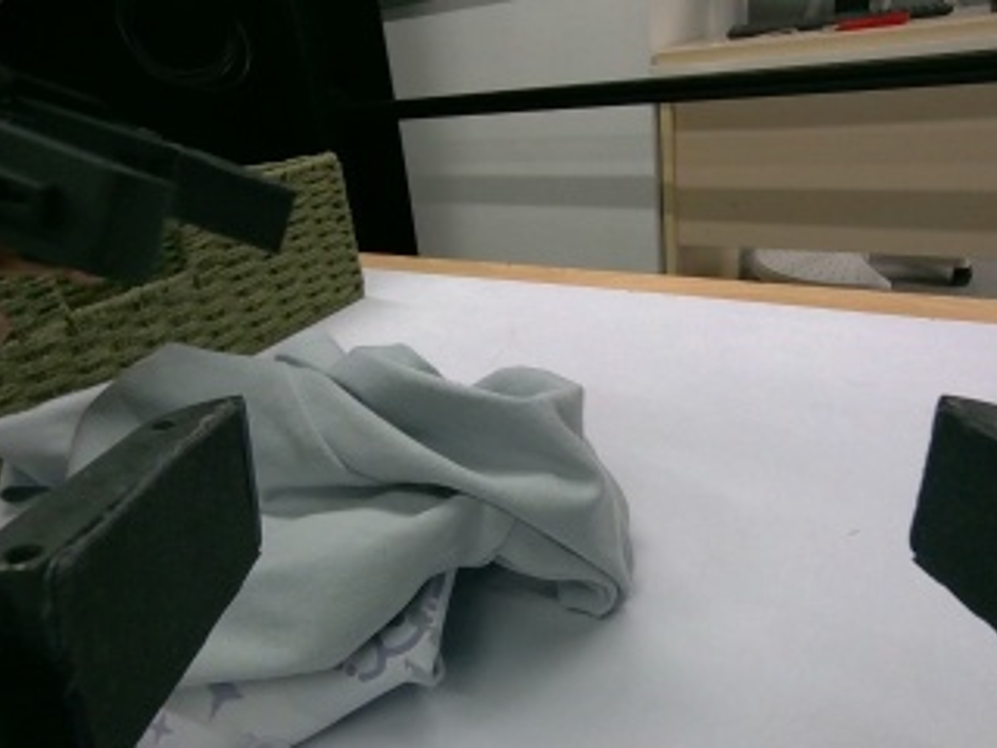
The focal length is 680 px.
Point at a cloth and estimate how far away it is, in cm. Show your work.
Pixel: (428, 475)
Edges: (260, 359), (393, 685)
Size in the image = sqrt((393 - 260)**2 + (685 - 359)**2) = 352 px
Physical size ~ 10.7 cm
Distance from the camera = focal length * physical size / size in the image = 680 * 10.7 / 352 = 20.7 cm
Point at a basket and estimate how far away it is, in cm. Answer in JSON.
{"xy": [232, 297], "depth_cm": 47.0}
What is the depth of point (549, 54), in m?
1.528
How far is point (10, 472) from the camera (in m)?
0.347
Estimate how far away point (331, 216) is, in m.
0.536
